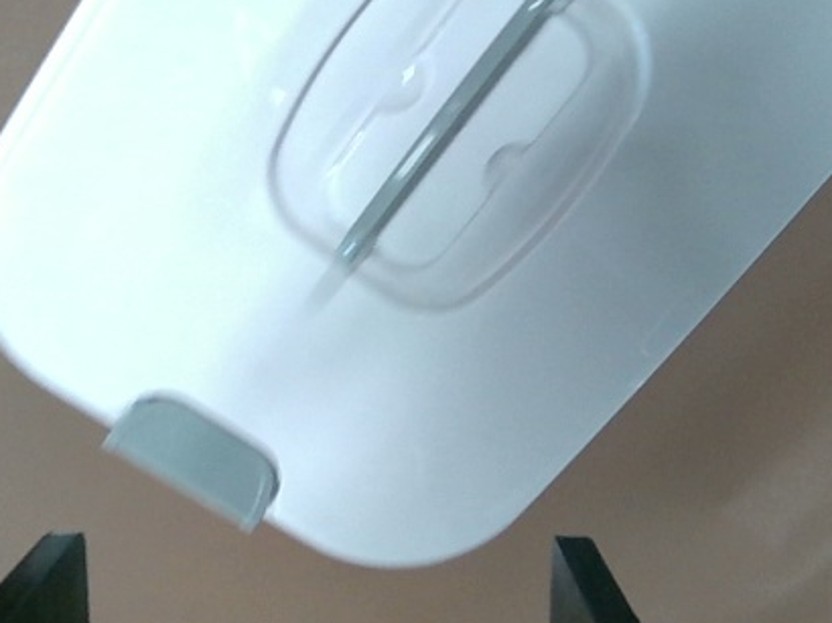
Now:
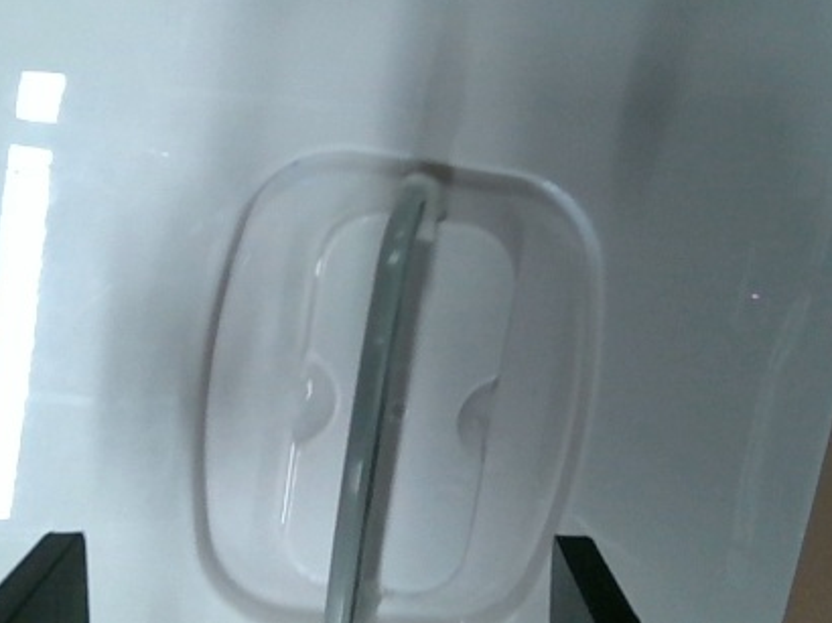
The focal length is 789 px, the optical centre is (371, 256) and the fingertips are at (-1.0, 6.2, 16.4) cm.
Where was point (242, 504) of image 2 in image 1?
[315, 135]
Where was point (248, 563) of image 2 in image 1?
[296, 181]
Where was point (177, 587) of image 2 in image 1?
[244, 166]
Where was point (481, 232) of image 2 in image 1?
[577, 38]
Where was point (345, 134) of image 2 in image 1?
out of view
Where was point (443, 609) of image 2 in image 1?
[406, 284]
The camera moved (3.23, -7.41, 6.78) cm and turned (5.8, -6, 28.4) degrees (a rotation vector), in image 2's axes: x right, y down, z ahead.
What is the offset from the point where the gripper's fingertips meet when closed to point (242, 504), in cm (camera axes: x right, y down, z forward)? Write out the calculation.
Match in image 1: (315, 135)
Lens distortion: small
Without the rotation = (315, 135) rotated by (-5.8, 6, -28.4) degrees = (364, 234)
Parallax in y = 234 − 504 = -270 px
Pixels from centre = 234 − 256 = -22 px
Depth = (focal length × move down − pixels from centre × move ahead) / parallax = (789 × (-7.41) − (-22) × 6.78) / (-270) = (-5846.49 − (-149.16)) / (-270) = -5697.33 / (-270) = 21.1 cm
Right of the camera = (x − centre x) × depth / focal length = (242 − 371) × 21.1 / 789 = -3.4 cm
Down from the camera = (y − centre y) × depth / focal length = (504 − 256) × 21.1 / 789 = 6.6 cm
Offset = (right, down, depth) − fingertips = (-3.4, 6.6, 21.1) − (-1.0, 6.2, 16.4) = (-2.4, 0.4, 4.7) cm
Is that point where the fingertips would close? no
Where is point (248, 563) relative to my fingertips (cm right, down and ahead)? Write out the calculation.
Match in image 1: (296, 181)
Lens distortion: small
Without the rotation = (296, 181) rotated by (-5.8, 6, -28.4) degrees = (369, 282)
Parallax in y = 282 − 563 = -281 px
Pixels from centre = 282 − 256 = 26 px
Depth = (focal length × move down − pixels from centre × move ahead) / parallax = (789 × (-7.41) − 26 × 6.78) / (-281) = (-5846.49 − 176.28) / (-281) = -6022.77 / (-281) = 21.4 cm
Right of the camera = (x − centre x) × depth / focal length = (248 − 371) × 21.4 / 789 = -3.3 cm
Down from the camera = (y − centre y) × depth / focal length = (563 − 256) × 21.4 / 789 = 8.3 cm
Offset = (right, down, depth) − fingertips = (-3.3, 8.3, 21.4) − (-1.0, 6.2, 16.4) = (-2.3, 2.1, 5.0) cm
Is that point where the fingertips would close? no
